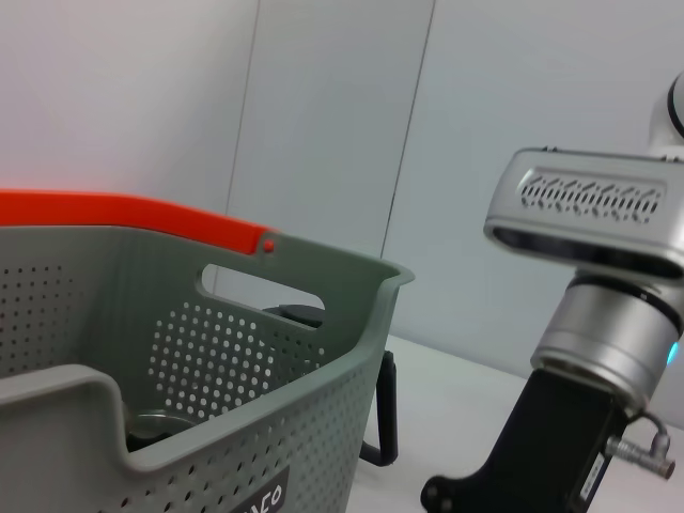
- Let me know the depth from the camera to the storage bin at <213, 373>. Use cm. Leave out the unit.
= 49.4
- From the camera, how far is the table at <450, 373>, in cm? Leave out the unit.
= 82.6
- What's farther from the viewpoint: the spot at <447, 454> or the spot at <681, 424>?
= spot at <681, 424>
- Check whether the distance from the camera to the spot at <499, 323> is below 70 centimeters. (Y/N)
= N
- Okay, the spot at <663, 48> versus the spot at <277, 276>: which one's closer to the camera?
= spot at <277, 276>
